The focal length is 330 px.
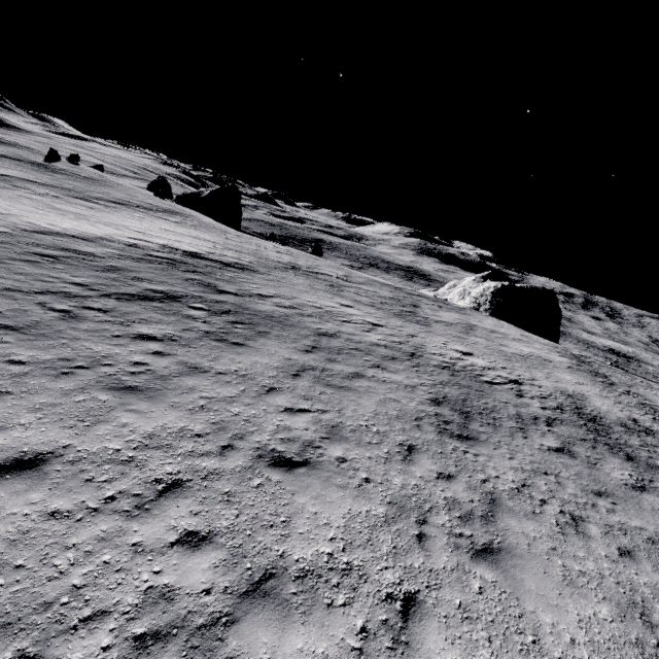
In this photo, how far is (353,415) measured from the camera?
31.0 feet

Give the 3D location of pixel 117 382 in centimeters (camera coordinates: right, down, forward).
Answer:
(-492, 123, 766)

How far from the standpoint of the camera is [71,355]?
26.4ft

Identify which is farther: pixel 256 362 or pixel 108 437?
pixel 256 362

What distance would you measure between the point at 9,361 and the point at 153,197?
4561 cm

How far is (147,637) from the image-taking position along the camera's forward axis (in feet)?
12.1

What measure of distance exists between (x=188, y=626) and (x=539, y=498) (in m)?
8.32

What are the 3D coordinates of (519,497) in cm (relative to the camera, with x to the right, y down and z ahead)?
(470, 416, 815)

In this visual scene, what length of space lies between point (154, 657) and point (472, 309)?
3980cm

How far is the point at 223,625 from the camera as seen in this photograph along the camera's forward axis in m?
3.99

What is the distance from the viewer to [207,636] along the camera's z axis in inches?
151

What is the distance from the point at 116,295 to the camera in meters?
12.2

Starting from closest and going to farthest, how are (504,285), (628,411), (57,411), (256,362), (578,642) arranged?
1. (578,642)
2. (57,411)
3. (256,362)
4. (628,411)
5. (504,285)

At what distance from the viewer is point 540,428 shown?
1254 centimetres

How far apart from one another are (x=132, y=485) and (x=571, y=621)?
24.7 feet

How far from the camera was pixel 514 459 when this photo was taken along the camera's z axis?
9836 mm

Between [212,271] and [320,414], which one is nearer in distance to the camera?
[320,414]

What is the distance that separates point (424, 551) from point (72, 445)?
6.45 meters

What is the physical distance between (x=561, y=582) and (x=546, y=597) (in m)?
0.69

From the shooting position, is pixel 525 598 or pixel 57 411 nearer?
pixel 525 598

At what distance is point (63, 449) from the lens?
560 centimetres

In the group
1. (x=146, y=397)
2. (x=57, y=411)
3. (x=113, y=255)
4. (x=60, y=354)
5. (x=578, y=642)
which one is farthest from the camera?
(x=113, y=255)

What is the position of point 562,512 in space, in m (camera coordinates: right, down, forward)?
(5.75, 4.50, 8.12)
